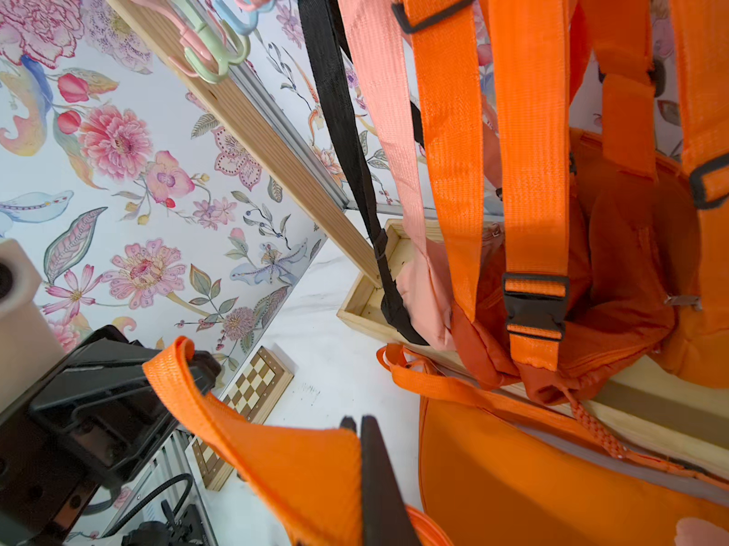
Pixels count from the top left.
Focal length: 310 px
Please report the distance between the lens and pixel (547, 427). About 0.378 m
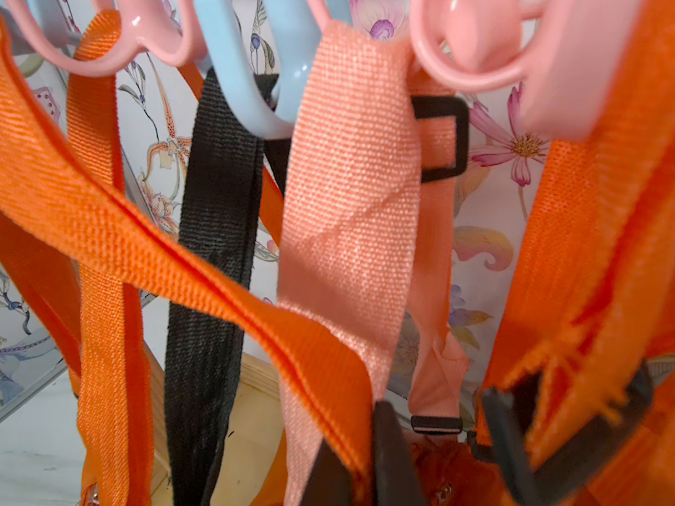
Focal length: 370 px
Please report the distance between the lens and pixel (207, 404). About 0.149 m
